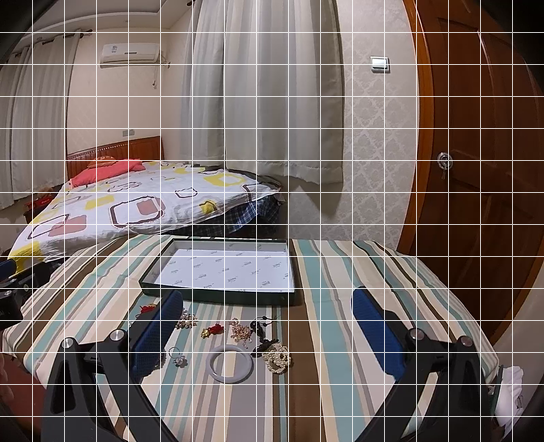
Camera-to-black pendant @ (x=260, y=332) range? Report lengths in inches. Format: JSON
{"result_in": 12.8}
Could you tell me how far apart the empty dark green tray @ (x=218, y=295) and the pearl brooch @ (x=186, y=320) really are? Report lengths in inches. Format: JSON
{"result_in": 3.2}
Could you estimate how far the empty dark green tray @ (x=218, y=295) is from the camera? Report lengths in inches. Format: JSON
{"result_in": 15.0}
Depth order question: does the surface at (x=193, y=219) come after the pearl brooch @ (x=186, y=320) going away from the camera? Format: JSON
{"result": true}
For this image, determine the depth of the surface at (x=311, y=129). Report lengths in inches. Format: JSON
{"result_in": 33.1}
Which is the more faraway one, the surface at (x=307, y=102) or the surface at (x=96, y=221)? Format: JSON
{"result": "surface at (x=307, y=102)"}
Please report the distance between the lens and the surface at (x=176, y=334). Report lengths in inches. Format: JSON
{"result_in": 12.3}
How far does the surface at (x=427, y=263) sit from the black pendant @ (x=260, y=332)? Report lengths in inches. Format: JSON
{"result_in": 33.1}
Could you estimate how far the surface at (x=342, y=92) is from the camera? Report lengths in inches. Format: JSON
{"result_in": 30.0}
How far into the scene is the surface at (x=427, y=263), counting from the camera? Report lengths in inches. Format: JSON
{"result_in": 28.3}
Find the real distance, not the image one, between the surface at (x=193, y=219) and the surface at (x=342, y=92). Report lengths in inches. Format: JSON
{"result_in": 36.3}
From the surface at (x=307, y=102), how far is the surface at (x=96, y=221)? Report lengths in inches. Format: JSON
{"result_in": 42.0}
